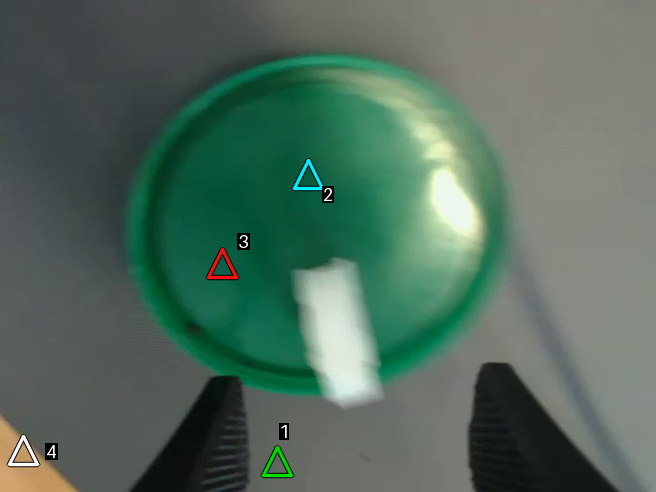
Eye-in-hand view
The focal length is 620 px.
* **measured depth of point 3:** 15.6 cm
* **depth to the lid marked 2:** 14.7 cm
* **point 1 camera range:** 18.6 cm
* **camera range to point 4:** 18.1 cm
